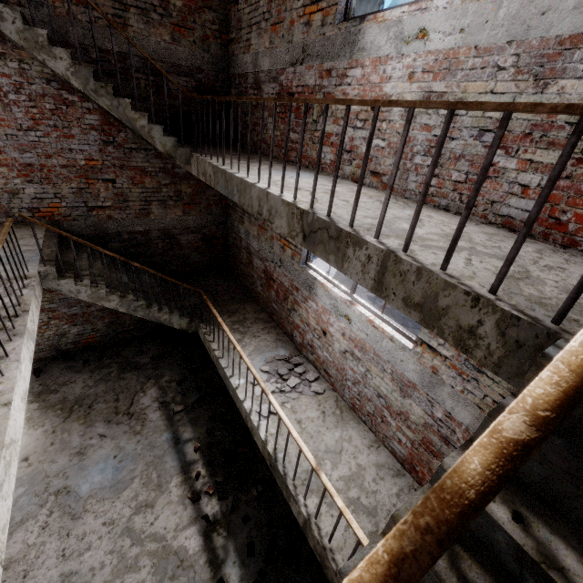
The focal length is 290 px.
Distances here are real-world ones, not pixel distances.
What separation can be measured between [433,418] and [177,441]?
499 centimetres

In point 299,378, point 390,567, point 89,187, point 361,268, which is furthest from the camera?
point 89,187

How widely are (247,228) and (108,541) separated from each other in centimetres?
634

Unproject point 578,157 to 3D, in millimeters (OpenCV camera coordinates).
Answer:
(2132, -997, 2162)

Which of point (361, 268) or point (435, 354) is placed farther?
point (435, 354)

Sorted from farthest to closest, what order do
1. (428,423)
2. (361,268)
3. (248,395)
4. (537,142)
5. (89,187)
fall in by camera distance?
1. (89,187)
2. (248,395)
3. (428,423)
4. (537,142)
5. (361,268)

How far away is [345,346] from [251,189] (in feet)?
9.62

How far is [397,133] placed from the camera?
3361mm

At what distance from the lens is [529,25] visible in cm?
226

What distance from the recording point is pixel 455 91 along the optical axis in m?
2.78

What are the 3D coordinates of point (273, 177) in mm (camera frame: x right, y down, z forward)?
(-224, -1444, 3682)

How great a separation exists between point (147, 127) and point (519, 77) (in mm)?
4528

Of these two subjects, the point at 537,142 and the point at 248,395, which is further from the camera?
the point at 248,395

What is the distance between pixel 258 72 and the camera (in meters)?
5.58

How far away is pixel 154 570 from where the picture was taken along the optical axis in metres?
4.30

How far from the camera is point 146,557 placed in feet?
14.5

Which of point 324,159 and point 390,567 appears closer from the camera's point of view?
point 390,567

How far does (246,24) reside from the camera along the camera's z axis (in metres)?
5.62

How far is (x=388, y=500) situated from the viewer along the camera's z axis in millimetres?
3832

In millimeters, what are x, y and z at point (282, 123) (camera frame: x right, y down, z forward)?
(-155, -3002, 5207)

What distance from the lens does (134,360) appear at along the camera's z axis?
7.76m

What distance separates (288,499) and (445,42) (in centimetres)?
551

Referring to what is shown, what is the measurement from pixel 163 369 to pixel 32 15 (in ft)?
22.1
